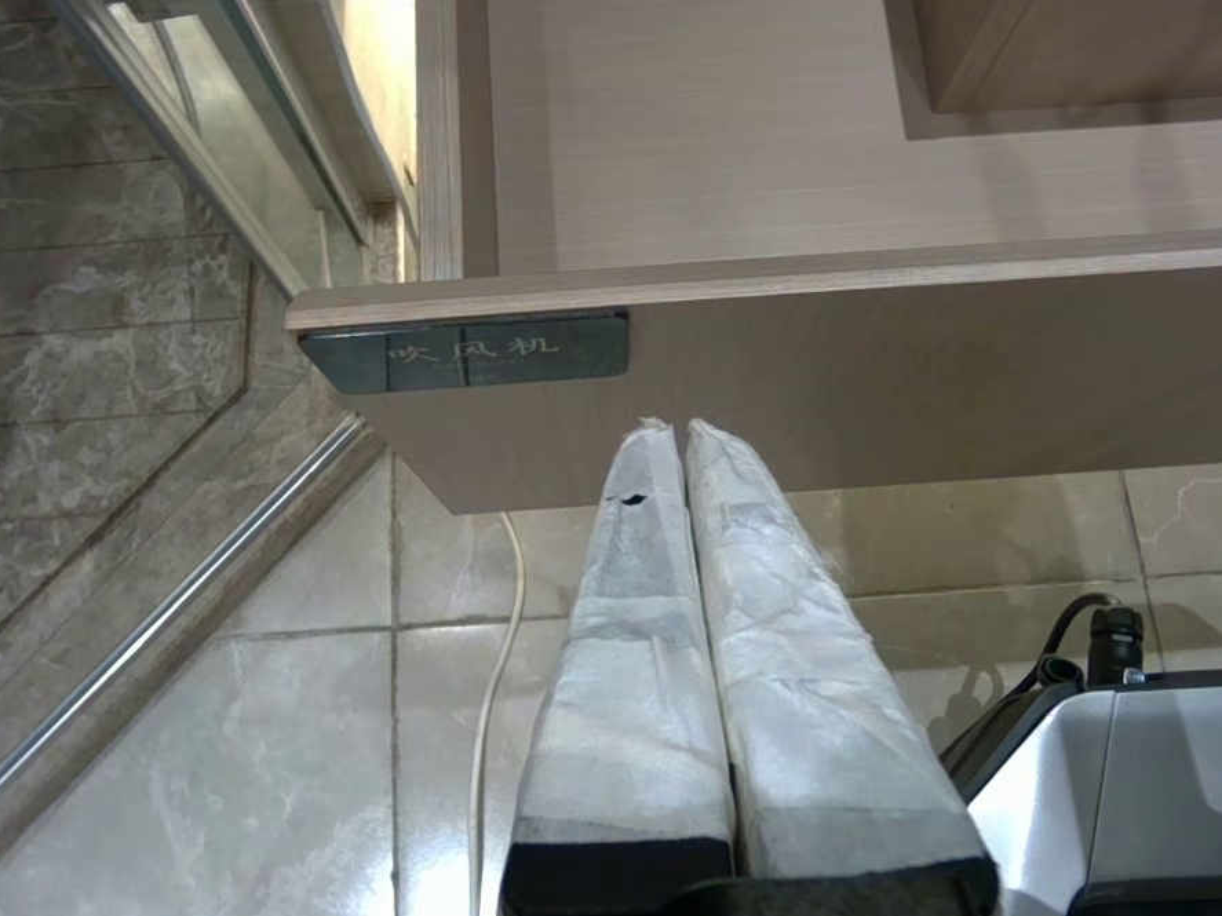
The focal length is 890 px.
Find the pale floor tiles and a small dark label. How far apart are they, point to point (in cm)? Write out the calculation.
Pale floor tiles: at (270, 759), depth ≈ 63.0 cm
Small dark label: at (469, 351), depth ≈ 27.0 cm
Offset across the image ≈ 29.4 cm
Depth offset = 63.0 − 27.0 = 36.0 cm
Distance = √(offset across the image² + depth offset²) = √(29.4² + 36.0²) = 46.5 cm
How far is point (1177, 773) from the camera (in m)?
0.41
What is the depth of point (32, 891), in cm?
60.9
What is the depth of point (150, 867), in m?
0.61
